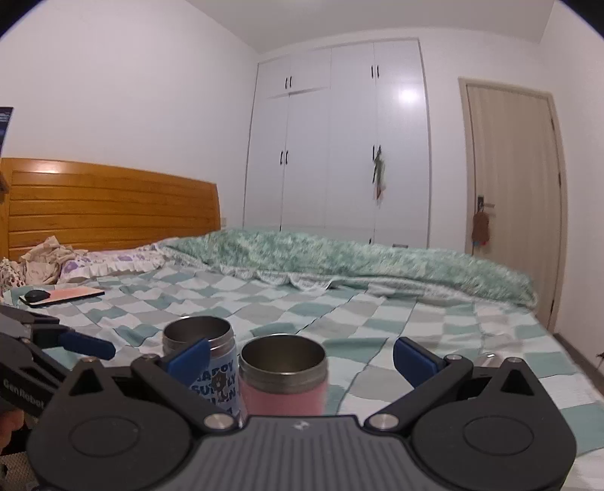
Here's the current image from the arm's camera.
Prompt: Which one is less deep in the scene, the rumpled green duvet @ (378, 261) or the spot at (285, 308)?
Response: spot at (285, 308)

Prompt: Check whether the distance from the camera to the spot at (304, 360) is below 20 inches.
Response: Yes.

Prompt: how far past the blue cup @ (220, 376) is the spot at (201, 209), depth-wise
In inches, please. Round it. Just the number.
Response: 72

Prompt: which one is more distant the spot at (242, 117) or the pink cup @ (283, 382)
Response: spot at (242, 117)

Prompt: The spot at (389, 229) is how far from the camera, in inches? Round it. Just the number.
Response: 84

Prompt: Tell which is farther away: the spot at (146, 386) or the spot at (357, 144).
Response: spot at (357, 144)

Prompt: Let me check the distance from the blue cup @ (220, 376) to the spot at (242, 117). In inches, please. Round it. Just the number.
Response: 112

